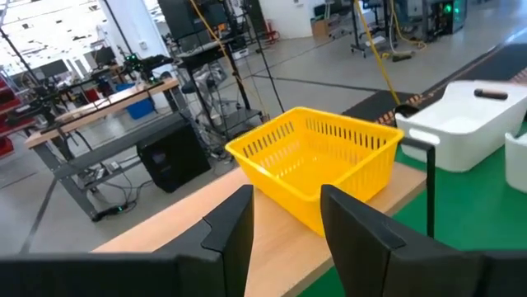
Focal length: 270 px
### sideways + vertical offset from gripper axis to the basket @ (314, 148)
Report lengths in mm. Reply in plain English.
The in-plane displacement from the gripper axis to the basket @ (314, 148) amounts to 51mm right and 59mm down.

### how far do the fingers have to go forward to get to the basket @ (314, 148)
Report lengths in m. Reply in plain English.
Along the gripper's pointing direction, the basket @ (314, 148) lies ahead of the fingertips by 0.226m.

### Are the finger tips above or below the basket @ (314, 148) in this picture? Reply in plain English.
The finger tips appear below the basket @ (314, 148) in the picture.

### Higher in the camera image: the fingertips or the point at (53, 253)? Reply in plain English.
In the camera image, the fingertips appear higher than the point at (53, 253).

